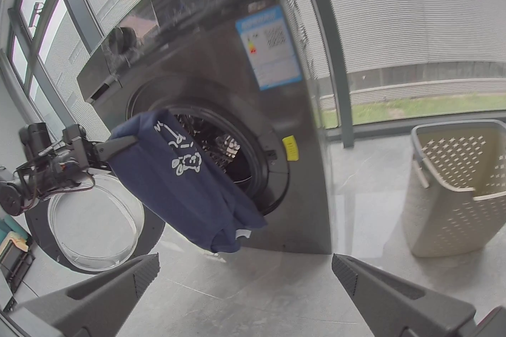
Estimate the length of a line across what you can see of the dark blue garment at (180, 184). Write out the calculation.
True size ≈ 14.1 cm
Endpoints: (152, 211), (209, 158)
Apparent size = √((209 - 152)² + (211 - 158)²) = 78 px
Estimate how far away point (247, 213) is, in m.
0.40
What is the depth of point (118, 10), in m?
0.93
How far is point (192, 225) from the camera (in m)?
0.33
